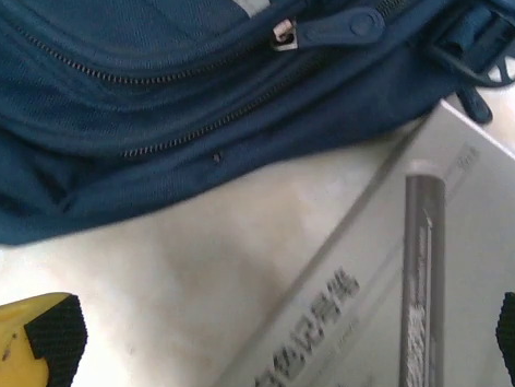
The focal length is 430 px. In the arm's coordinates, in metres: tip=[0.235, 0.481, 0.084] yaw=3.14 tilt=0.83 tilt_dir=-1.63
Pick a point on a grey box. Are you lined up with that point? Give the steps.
Grey box: at (454, 280)
Spot straight below the gripper: (283, 317)
Gap right in the picture ≈ 0.054 m
Gap up in the picture ≈ 0.011 m
Picture right, in the arm's axes = (cos(yaw), sin(yaw)) = (cos(3.14), sin(3.14)) = (-1.000, 0.002)
Picture up, in the arm's axes = (-sin(yaw), cos(yaw)) = (-0.002, -1.000)
Move = gap right × picture right + gap up × picture up = 0.054 × (-1.000, 0.002) + 0.011 × (-0.002, -1.000) = (-0.054, -0.011) m
New position = tip + move = (0.235, 0.481) + (-0.054, -0.011) = (0.181, 0.470) m
Length of the move = √((-0.054)² + (-0.011)²) = 0.055 m
Lined up (within 0.02 m)? 0.055 ≥ 0.02, so no
